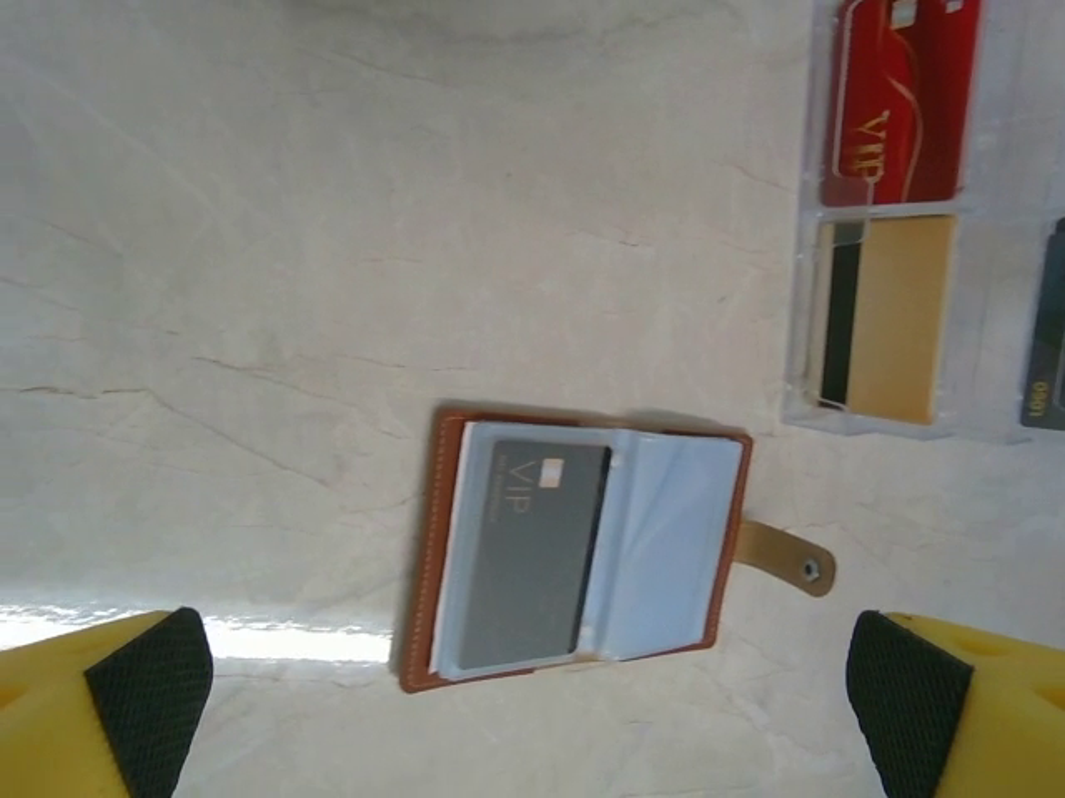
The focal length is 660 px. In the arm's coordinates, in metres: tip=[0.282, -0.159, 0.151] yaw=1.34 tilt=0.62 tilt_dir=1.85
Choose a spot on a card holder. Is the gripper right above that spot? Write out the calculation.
Card holder: at (574, 557)
Spot straight below the gripper: (302, 455)
Gap right in the picture ~ 0.097 m
Gap up in the picture ~ -0.052 m
Picture right, in the arm's axes = (cos(yaw), sin(yaw)) = (cos(1.34), sin(1.34)) = (0.229, 0.973)
Picture up, in the arm's axes = (-sin(yaw), cos(yaw)) = (-0.973, 0.229)
Move = gap right * picture right + gap up * picture up = 0.097 * (0.229, 0.973) + (-0.052) * (-0.973, 0.229) = (0.073, 0.082) m
Goal = tip + move = (0.282, -0.159) + (0.073, 0.082) = (0.355, -0.077) m
Distance to move = sqrt(0.073**2 + 0.082**2) = 0.110 m
Lined up (within 0.02 m)? 0.110 >= 0.02, so no
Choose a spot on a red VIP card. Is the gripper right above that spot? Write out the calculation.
Red VIP card: at (897, 100)
Spot straight below the gripper: (302, 455)
Gap right in the picture ~ 0.241 m
Gap up in the picture ~ 0.129 m
Picture right, in the arm's axes = (cos(yaw), sin(yaw)) = (cos(1.34), sin(1.34)) = (0.229, 0.973)
Picture up, in the arm's axes = (-sin(yaw), cos(yaw)) = (-0.973, 0.229)
Move = gap right * picture right + gap up * picture up = 0.241 * (0.229, 0.973) + 0.129 * (-0.973, 0.229) = (-0.070, 0.264) m
Goal = tip + move = (0.282, -0.159) + (-0.070, 0.264) = (0.212, 0.105) m
Distance to move = sqrt((-0.070)**2 + 0.264**2) = 0.273 m
Lined up (within 0.02 m)? 0.273 >= 0.02, so no
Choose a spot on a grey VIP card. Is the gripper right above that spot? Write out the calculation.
Grey VIP card: at (530, 554)
Spot straight below the gripper: (302, 455)
Gap right in the picture ~ 0.078 m
Gap up in the picture ~ -0.046 m
Picture right, in the arm's axes = (cos(yaw), sin(yaw)) = (cos(1.34), sin(1.34)) = (0.229, 0.973)
Picture up, in the arm's axes = (-sin(yaw), cos(yaw)) = (-0.973, 0.229)
Move = gap right * picture right + gap up * picture up = 0.078 * (0.229, 0.973) + (-0.046) * (-0.973, 0.229) = (0.063, 0.065) m
Goal = tip + move = (0.282, -0.159) + (0.063, 0.065) = (0.345, -0.094) m
Distance to move = sqrt(0.063**2 + 0.065**2) = 0.091 m
Lined up (within 0.02 m)? 0.091 >= 0.02, so no
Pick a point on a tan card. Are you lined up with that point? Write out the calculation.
Tan card: at (891, 318)
Spot straight below the gripper: (302, 455)
Gap right in the picture ~ 0.243 m
Gap up in the picture ~ 0.038 m
Picture right, in the arm's axes = (cos(yaw), sin(yaw)) = (cos(1.34), sin(1.34)) = (0.229, 0.973)
Picture up, in the arm's axes = (-sin(yaw), cos(yaw)) = (-0.973, 0.229)
Move = gap right * picture right + gap up * picture up = 0.243 * (0.229, 0.973) + 0.038 * (-0.973, 0.229) = (0.019, 0.245) m
Goal = tip + move = (0.282, -0.159) + (0.019, 0.245) = (0.301, 0.086) m
Distance to move = sqrt(0.019**2 + 0.245**2) = 0.246 m
Lined up (within 0.02 m)? 0.246 >= 0.02, so no
